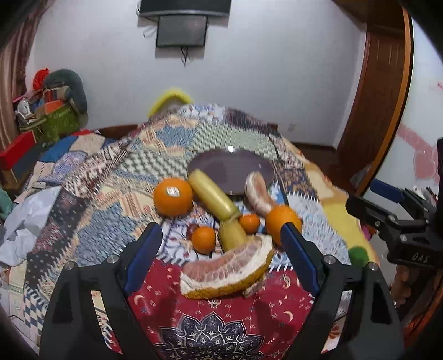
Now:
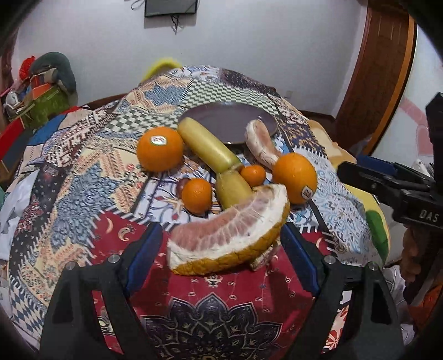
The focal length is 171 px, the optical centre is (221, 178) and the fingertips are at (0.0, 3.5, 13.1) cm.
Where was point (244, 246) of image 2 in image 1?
[237, 280]
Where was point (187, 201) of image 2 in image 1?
[196, 243]
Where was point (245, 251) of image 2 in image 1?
[238, 284]
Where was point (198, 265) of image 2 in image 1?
[204, 292]
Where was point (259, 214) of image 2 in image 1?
[250, 258]
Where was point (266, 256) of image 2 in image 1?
[254, 287]
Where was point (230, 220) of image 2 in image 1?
[229, 261]
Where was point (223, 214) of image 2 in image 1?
[223, 256]
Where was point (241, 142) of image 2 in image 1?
[241, 192]
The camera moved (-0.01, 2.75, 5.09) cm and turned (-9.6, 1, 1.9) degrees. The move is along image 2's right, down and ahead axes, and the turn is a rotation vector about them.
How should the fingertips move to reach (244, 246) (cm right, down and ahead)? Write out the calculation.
Same point in image 1: (237, 280)
Lens distortion: too large to triangulate
Estimated depth ≈ 11.3 cm
Right of the camera ≈ 1.6 cm
Down from the camera ≈ 4.7 cm
From the fingertips = (right, down, depth) - fingertips = (1.6, 4.7, 11.3) - (0.0, 3.5, 13.1) = (1.6, 1.2, -1.8) cm
If I closed now, would that point be between the fingertips? yes
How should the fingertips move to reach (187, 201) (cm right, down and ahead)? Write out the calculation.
Same point in image 1: (196, 243)
Lens distortion: too large to triangulate
Estimated depth ≈ 17.0 cm
Right of the camera = (x - centre x) * depth / focal length = (187 - 221) * 17.0 / 171 = -3.4 cm
Down from the camera = (y - centre y) * depth / focal length = (201 - 178) * 17.0 / 171 = 2.3 cm
From the fingertips = (right, down, depth) - fingertips = (-3.4, 2.3, 17.0) - (0.0, 3.5, 13.1) = (-3.4, -1.2, 3.9) cm
If I closed now, would that point be between the fingertips? no
